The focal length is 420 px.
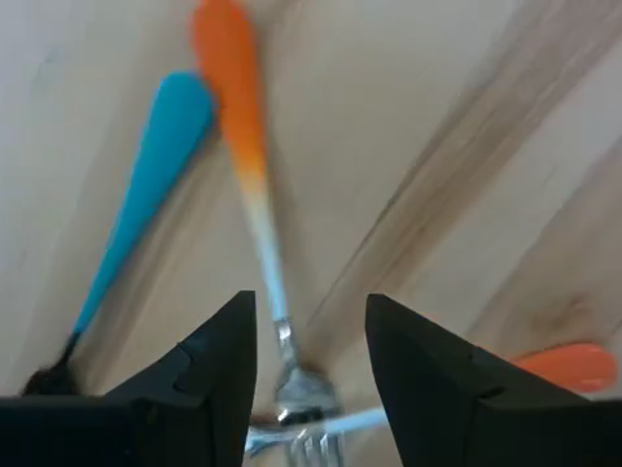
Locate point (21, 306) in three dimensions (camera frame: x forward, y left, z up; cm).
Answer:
(14.9, 11.0, -2.8)

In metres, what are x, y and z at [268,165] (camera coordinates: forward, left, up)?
(0.130, 0.013, 0.021)

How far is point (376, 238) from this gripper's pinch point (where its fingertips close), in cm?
3.9

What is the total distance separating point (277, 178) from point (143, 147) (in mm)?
44

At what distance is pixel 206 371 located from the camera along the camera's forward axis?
0.209 feet

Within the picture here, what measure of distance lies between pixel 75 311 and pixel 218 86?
0.323 ft

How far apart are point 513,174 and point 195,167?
97 mm

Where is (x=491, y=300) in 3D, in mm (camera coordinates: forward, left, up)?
(142, -59, -22)

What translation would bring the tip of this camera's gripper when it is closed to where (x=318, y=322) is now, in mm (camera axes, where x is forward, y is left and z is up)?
(37, -2, -11)

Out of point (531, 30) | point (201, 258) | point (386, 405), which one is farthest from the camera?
point (201, 258)

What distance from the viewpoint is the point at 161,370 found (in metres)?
0.064

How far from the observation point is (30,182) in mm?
134

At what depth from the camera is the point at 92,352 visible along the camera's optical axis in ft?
0.506

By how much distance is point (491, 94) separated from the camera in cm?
12.3

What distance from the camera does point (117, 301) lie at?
0.482 ft

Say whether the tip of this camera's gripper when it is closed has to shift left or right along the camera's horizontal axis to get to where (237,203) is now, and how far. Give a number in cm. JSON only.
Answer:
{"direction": "left", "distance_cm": 2.4}

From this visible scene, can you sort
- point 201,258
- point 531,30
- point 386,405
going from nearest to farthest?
point 386,405 < point 531,30 < point 201,258

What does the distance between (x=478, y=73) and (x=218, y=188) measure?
0.083 metres

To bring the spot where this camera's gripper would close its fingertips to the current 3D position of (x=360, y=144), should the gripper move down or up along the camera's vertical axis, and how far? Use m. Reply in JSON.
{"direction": "up", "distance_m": 0.047}

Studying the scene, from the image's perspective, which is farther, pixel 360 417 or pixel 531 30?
pixel 360 417

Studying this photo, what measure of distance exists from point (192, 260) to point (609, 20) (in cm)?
13.7

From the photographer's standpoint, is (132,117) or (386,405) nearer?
(386,405)

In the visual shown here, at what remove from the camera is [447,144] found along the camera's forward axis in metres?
0.127

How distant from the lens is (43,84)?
12.4cm

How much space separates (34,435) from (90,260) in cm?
12.3

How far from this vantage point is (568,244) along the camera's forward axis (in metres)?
0.136

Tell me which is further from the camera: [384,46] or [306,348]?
[306,348]
